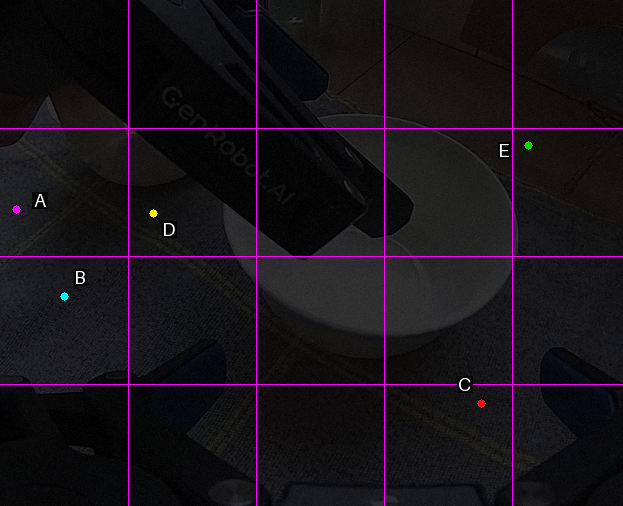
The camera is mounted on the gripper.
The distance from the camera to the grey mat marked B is 8 in.
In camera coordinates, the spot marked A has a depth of 10 in.
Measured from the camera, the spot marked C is 7 in away.
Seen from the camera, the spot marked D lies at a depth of 10 in.
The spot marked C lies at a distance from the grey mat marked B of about 7 in.
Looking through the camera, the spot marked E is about 12 in away.
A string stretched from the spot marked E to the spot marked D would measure 9 in.
